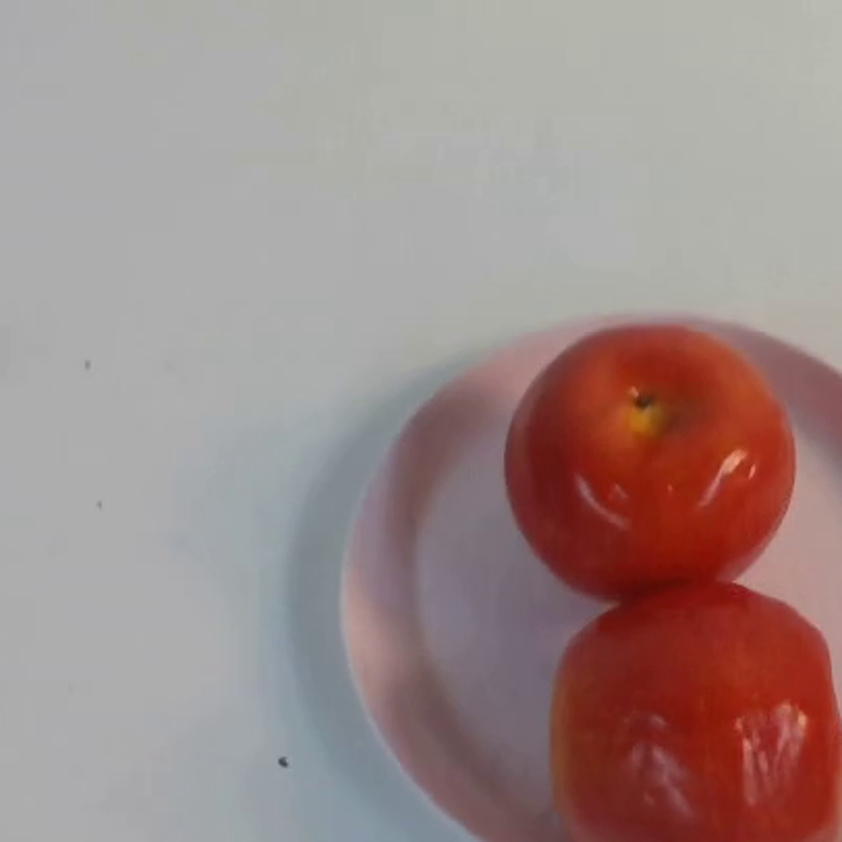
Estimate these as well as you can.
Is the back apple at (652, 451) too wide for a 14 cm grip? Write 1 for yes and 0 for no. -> 0
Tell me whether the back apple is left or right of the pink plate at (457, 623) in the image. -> Right.
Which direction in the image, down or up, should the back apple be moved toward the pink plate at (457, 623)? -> Down.
